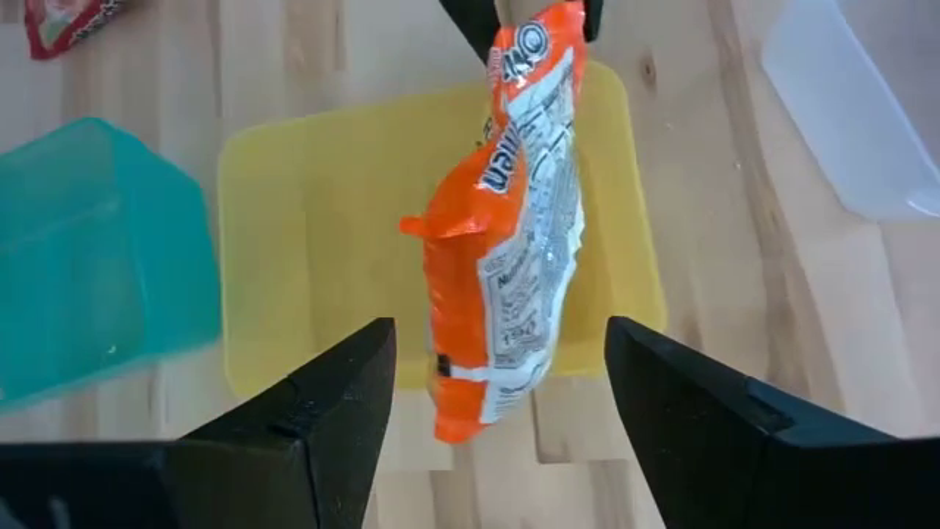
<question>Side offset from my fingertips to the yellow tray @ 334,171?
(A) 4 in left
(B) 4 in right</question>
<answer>A</answer>
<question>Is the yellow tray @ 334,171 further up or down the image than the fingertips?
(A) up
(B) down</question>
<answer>A</answer>
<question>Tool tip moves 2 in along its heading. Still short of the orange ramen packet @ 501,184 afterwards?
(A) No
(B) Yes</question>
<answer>A</answer>
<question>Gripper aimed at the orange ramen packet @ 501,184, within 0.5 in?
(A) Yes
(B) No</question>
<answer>B</answer>
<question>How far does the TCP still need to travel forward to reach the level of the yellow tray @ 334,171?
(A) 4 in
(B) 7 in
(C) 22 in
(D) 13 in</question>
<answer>B</answer>
